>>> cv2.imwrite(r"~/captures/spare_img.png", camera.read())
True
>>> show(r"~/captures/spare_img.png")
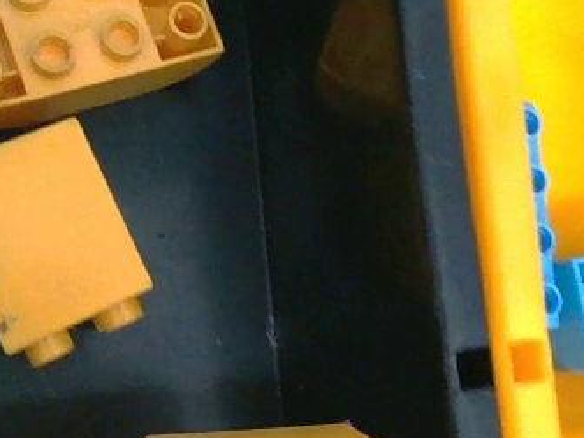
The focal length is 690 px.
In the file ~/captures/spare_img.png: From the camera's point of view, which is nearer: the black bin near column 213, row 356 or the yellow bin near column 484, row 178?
yellow bin
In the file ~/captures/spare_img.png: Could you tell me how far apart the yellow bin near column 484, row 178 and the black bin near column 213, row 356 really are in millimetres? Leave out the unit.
88
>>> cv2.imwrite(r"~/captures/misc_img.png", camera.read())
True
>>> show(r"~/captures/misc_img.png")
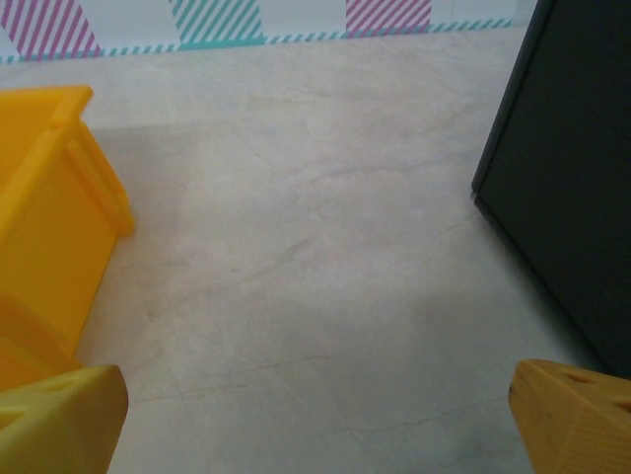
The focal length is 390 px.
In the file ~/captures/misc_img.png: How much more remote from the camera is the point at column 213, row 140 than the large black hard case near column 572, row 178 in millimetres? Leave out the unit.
143
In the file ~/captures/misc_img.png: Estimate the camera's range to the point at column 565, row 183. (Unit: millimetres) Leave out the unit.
149
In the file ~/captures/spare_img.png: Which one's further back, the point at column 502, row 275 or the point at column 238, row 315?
point at column 238, row 315
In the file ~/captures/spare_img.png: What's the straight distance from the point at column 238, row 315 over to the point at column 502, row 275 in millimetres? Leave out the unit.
81
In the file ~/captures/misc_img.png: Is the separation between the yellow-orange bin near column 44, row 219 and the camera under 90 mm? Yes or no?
no
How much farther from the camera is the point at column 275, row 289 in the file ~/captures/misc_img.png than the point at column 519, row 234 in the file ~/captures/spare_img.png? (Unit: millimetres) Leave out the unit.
87
